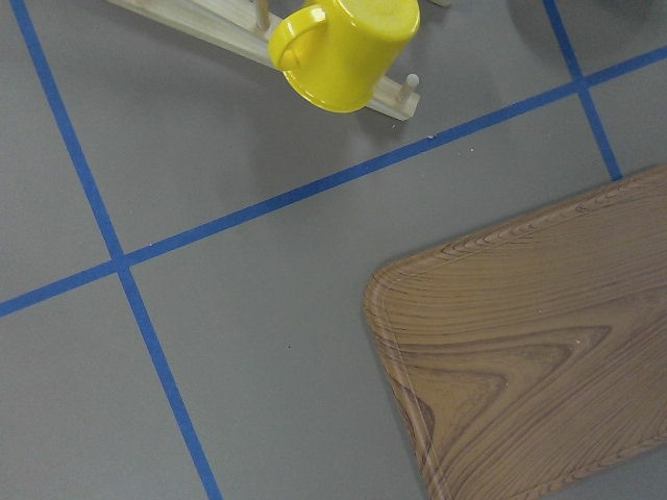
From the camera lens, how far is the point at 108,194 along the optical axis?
1.233 feet

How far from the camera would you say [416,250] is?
392 millimetres

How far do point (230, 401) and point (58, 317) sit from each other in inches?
5.79

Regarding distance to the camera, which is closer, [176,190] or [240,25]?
[240,25]

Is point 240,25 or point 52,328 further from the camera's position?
point 52,328

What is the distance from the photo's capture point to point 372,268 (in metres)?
0.389

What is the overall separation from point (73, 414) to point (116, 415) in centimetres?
3.2

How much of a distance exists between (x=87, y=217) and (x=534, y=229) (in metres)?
0.351

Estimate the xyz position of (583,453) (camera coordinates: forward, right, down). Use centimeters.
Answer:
(38.7, 20.0, 16.2)

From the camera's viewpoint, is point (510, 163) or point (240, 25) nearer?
point (240, 25)

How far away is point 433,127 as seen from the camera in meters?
0.395

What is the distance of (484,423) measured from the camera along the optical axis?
38.1 cm

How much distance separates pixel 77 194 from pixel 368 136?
232 millimetres

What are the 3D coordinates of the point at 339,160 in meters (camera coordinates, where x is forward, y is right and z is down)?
(0.389, 0.005, -0.073)

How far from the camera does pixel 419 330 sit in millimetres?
379

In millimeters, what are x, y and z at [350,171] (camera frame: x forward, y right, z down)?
(390, 14, -65)

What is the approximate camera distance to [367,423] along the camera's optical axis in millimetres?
386

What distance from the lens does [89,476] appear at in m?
0.372

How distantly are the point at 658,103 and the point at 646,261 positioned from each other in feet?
0.452

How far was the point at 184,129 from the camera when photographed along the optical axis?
38.0 centimetres

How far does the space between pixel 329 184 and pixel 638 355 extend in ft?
0.935
